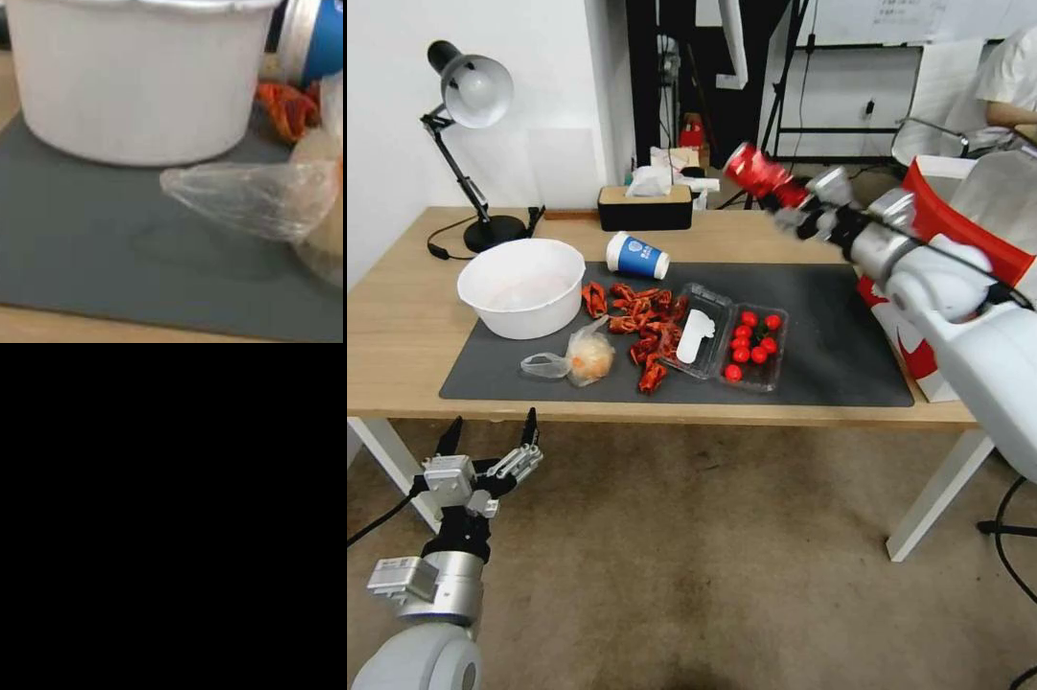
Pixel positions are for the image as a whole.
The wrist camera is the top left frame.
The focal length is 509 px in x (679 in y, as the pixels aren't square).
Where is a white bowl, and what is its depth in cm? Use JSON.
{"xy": [134, 54], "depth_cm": 32.9}
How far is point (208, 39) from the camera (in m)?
0.34
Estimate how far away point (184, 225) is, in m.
0.31
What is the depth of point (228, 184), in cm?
25.6
